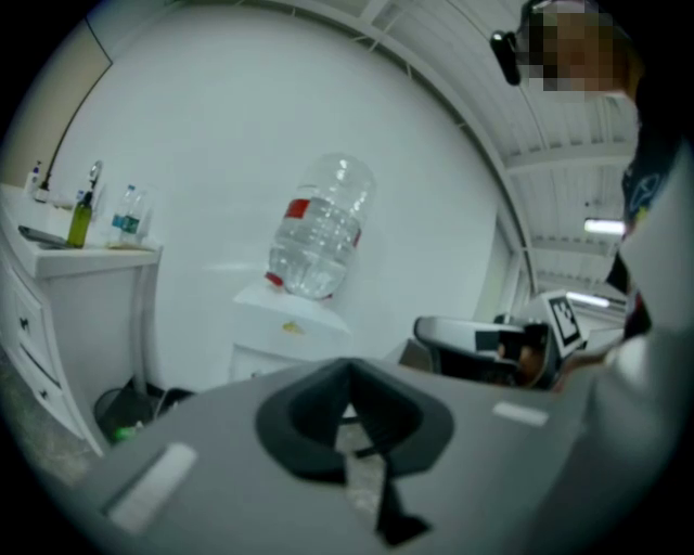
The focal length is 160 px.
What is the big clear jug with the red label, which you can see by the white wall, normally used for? Supplying drinking water
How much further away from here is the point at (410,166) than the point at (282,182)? 25.8 centimeters
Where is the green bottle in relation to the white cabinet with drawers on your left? The green bottle is on top of the white cabinet.
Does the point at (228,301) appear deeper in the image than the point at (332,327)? yep
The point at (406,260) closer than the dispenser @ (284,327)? nope
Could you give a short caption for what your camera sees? Fisheye view of a room with a water cooler
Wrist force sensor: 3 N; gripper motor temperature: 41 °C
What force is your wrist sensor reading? 3 N
